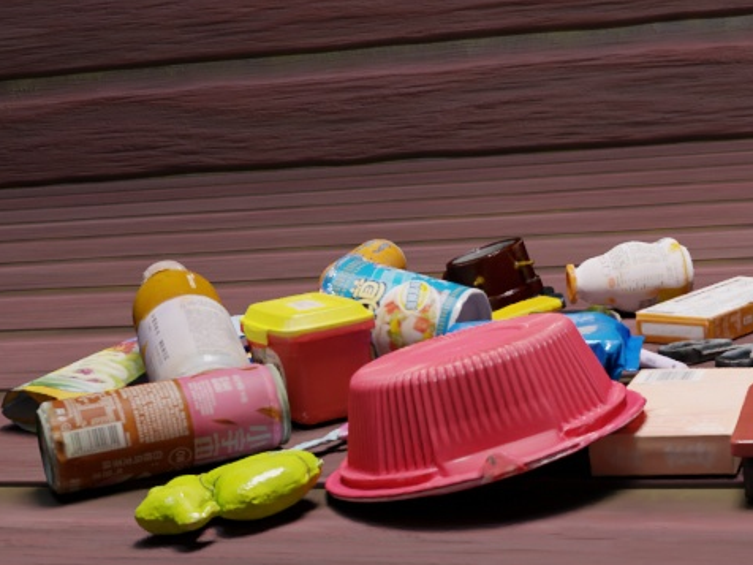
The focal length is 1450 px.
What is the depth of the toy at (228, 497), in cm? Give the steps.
Opposite edges: (136, 522), (321, 468)
Real span ≈ 10.7 cm
Apparent span = √((321 − 136)² + (522 − 468)²) = 193 px
Distance from the camera = focal length × real span ÷ apparent span = 1450 × 10.7 ÷ 193 = 80.4 cm
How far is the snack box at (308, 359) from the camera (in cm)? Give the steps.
Opposite edges: (240, 322), (374, 322)
Real span ≈ 9.4 cm
Apparent span = 374 − 240 = 134 px
Distance from the camera = focal length × real span ÷ apparent span = 1450 × 9.4 ÷ 134 = 101.7 cm
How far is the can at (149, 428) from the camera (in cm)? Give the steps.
Opposite edges: (39, 451), (287, 401)
Real span ≈ 15.9 cm
Apparent span = √((287 − 39)² + (451 − 401)²) = 253 px
Distance from the camera = focal length × real span ÷ apparent span = 1450 × 15.9 ÷ 253 = 91.1 cm
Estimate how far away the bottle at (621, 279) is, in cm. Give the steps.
Opposite edges: (566, 298), (690, 253)
Real span ≈ 11.6 cm
Apparent span = √((690 − 566)² + (298 − 253)²) = 132 px
Distance from the camera = focal length × real span ÷ apparent span = 1450 × 11.6 ÷ 132 = 127.4 cm
